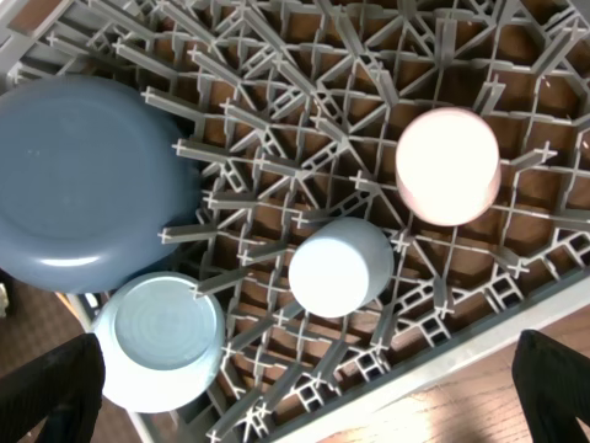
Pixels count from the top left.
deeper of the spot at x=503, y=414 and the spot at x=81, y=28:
spot at x=81, y=28
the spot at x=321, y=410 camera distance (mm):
376
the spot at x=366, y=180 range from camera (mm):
299
